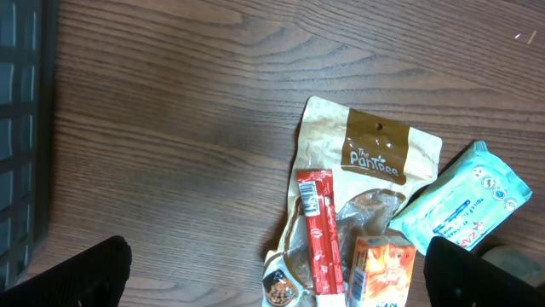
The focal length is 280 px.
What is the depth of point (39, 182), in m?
0.236
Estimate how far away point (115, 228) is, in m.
0.279
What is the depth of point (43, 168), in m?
0.239
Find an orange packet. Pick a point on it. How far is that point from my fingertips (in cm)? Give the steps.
Where the fingertips would meet: at (270, 252), depth: about 9.5 cm
Orange packet: at (385, 254), depth: about 24.9 cm
Forward = object depth - fingertip depth = 24.9 - 9.5 = 15.4 cm
Right of the fingertips: about 10.2 cm
Down from the fingertips: about 5.6 cm
Straight-line distance = sqrt(forward^2 + right^2 + down^2) = sqrt(15.4^2 + 10.2^2 + 5.6^2) = 19.3 cm
